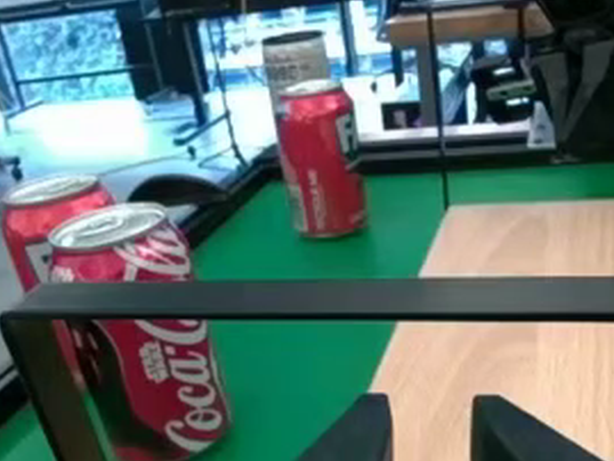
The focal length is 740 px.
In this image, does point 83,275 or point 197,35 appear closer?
point 83,275

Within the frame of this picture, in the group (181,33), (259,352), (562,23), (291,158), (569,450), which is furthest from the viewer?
(181,33)

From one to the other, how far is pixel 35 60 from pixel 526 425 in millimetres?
5076

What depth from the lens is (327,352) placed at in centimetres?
45.0

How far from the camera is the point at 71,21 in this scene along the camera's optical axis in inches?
181.52

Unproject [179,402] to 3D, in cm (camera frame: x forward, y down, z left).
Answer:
(35.8, 8.4, 6.1)

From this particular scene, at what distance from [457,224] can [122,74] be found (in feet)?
14.750

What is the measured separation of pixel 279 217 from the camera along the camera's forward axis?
707 mm

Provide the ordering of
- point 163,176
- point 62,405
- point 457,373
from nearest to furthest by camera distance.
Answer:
point 62,405 → point 457,373 → point 163,176

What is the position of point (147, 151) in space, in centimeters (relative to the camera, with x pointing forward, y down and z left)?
(406.1, -41.0, 84.1)

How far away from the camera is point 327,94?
593 mm

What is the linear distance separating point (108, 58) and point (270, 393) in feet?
14.793

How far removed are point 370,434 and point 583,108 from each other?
1.541ft

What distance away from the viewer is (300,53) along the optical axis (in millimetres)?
642

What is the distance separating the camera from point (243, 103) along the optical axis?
458.9 centimetres

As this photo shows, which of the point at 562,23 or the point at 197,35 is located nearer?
the point at 562,23

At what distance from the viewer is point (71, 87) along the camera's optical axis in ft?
15.962

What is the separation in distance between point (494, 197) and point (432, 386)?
1.278ft

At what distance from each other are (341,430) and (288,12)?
13.085ft

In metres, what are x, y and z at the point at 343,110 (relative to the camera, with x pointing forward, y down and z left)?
(0.595, -0.094, -0.030)

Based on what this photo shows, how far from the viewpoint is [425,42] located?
1859 millimetres

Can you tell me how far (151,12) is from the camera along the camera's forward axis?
4.202 meters

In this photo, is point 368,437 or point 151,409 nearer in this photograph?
point 368,437
